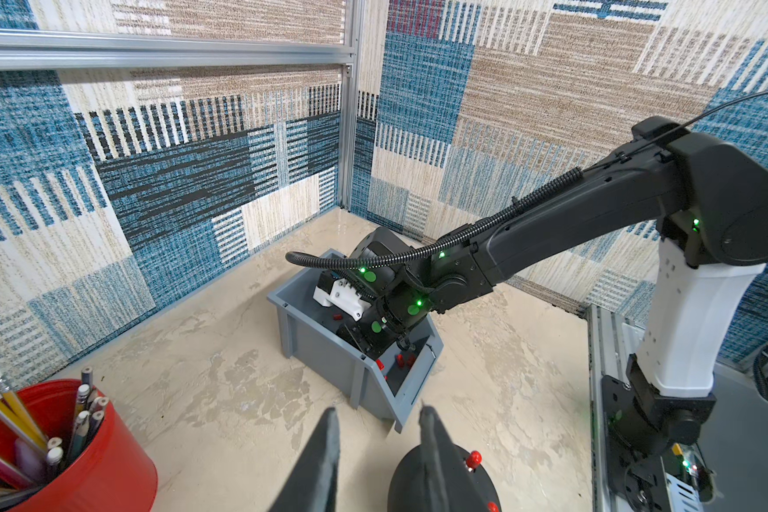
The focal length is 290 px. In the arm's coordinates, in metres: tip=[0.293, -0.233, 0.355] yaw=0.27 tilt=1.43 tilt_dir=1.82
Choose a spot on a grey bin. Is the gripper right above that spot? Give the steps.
Grey bin: at (388, 397)
Where the gripper would land: below the picture
Error right in the picture ~ 0.034 m
Error up in the picture ~ 0.165 m
Picture right, in the arm's axes = (cos(yaw), sin(yaw)) = (cos(0.27), sin(0.27)) = (0.964, 0.267)
Picture up, in the arm's axes = (-sin(yaw), cos(yaw)) = (-0.267, 0.964)
Move = error right * picture right + error up * picture up = 0.034 * (0.964, 0.267) + 0.165 * (-0.267, 0.964) = (-0.011, 0.168) m
Target = tip + move = (0.293, -0.233) + (-0.011, 0.168) = (0.282, -0.065) m
Length of the move = sqrt((-0.011)**2 + 0.168**2) = 0.168 m
Lined up (within 0.02 m)? 0.168 >= 0.02, so no
